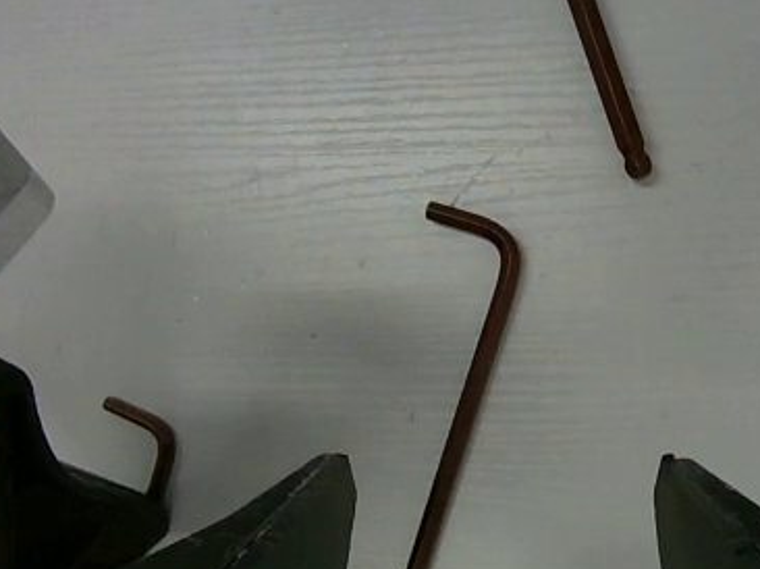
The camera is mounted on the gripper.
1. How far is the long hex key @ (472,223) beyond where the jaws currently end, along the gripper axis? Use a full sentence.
The gripper's remaining advance to be level with the long hex key @ (472,223) is 0.113 meters.
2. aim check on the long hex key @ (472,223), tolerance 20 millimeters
no
